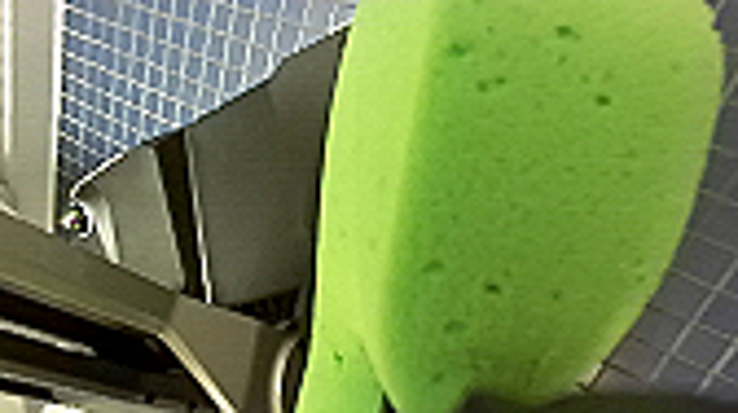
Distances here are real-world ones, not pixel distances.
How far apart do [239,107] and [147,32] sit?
1.732ft

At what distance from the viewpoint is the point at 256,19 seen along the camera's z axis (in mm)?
707

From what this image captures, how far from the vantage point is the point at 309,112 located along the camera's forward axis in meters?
0.37

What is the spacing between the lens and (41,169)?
3.341 feet

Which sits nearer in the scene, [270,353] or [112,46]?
[270,353]

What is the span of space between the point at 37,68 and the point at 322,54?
0.94 metres

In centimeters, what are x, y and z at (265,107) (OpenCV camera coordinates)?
(-11.0, -12.2, 45.5)

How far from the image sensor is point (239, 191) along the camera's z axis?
47.2cm

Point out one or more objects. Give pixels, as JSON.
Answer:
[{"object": "sponge", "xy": [507, 208]}]

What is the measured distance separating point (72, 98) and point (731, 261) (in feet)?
4.40

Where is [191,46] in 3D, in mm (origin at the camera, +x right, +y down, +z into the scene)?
(-342, -335, 780)

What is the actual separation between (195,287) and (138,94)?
0.61 m

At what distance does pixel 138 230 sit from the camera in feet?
1.68

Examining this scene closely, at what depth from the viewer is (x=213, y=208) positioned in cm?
49.6

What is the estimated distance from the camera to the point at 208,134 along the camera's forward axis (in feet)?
1.65

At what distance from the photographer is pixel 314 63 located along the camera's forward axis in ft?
1.19

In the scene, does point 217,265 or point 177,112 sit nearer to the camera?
point 217,265

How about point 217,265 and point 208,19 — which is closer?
point 217,265
